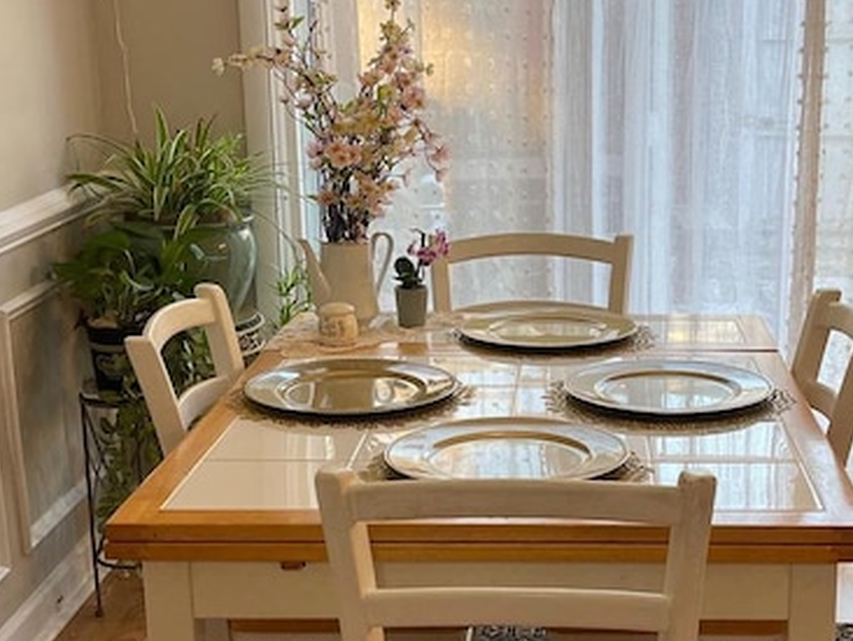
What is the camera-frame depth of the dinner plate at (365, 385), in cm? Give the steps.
Edges: (243, 389), (461, 389)
Actual size across the view: about 34.5 cm
Size in pixels = 461 - 243 = 218 px
Focal length: about 1420 px
Distance = focal length * actual size / size in pixels = 1420 * 34.5 / 218 = 224.7 cm
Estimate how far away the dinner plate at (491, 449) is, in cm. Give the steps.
Edges: (382, 452), (632, 452)
Actual size across the view: about 34.3 cm
Size in pixels = 632 - 382 = 250 px
Distance = focal length * actual size / size in pixels = 1420 * 34.3 / 250 = 194.8 cm
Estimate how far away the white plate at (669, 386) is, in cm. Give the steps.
Edges: (564, 390), (774, 390)
Actual size across the view: about 33.4 cm
Size in pixels = 774 - 564 = 210 px
Distance = focal length * actual size / size in pixels = 1420 * 33.4 / 210 = 225.8 cm
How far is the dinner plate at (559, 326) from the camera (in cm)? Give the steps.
Edges: (456, 328), (639, 328)
Actual size across the view: about 34.5 cm
Size in pixels = 639 - 456 = 183 px
Distance = focal length * actual size / size in pixels = 1420 * 34.5 / 183 = 267.7 cm
